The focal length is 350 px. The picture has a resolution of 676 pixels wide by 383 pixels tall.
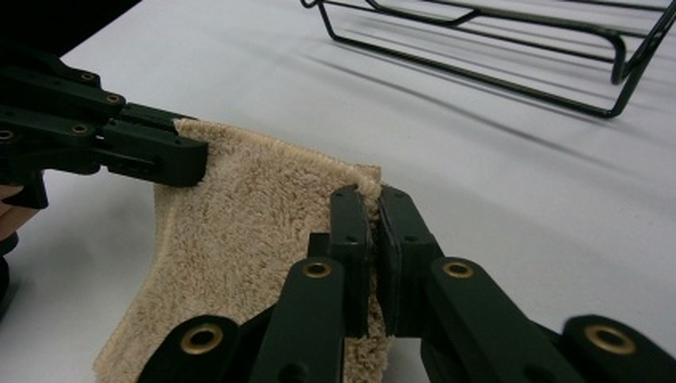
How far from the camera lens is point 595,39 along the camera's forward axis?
19.8 centimetres

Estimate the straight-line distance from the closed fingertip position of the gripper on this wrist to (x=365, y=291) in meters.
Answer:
0.04

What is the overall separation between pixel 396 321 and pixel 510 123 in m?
0.15

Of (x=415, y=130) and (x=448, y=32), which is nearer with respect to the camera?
(x=415, y=130)

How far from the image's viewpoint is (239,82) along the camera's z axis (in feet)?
0.94

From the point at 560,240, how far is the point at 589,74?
0.10m

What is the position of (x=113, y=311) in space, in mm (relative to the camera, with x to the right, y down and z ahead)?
(-126, 68, 195)

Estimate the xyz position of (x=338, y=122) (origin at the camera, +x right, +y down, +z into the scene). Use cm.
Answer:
(0.1, -4.5, 22.4)

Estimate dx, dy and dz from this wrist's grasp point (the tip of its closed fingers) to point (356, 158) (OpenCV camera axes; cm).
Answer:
(0.2, -2.5, 9.0)

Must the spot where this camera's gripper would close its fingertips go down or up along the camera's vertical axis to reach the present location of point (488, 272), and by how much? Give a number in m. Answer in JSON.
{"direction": "down", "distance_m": 0.028}

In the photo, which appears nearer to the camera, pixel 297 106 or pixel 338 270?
pixel 338 270

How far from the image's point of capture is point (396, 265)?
7.5cm

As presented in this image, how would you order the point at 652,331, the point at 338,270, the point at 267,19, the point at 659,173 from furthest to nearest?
1. the point at 267,19
2. the point at 659,173
3. the point at 652,331
4. the point at 338,270

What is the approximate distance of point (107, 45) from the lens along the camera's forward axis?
16.62 inches

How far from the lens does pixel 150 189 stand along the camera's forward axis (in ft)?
0.80

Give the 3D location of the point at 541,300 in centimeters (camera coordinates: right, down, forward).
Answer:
(8.0, 4.3, 13.5)

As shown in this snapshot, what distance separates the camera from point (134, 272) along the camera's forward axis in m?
0.21

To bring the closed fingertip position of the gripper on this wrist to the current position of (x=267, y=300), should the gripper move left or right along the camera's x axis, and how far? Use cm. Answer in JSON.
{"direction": "left", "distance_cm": 3.5}

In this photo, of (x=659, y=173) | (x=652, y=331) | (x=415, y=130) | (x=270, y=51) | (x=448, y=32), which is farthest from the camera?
(x=270, y=51)

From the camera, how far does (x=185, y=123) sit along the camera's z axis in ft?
0.50

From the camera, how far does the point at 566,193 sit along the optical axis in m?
0.15

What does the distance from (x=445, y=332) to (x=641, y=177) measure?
0.468ft

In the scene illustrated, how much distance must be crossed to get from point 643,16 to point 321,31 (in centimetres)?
21.3

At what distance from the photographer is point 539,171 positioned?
0.539ft

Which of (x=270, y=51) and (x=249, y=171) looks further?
(x=270, y=51)

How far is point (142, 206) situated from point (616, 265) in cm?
26.4

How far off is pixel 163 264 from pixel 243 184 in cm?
5.9
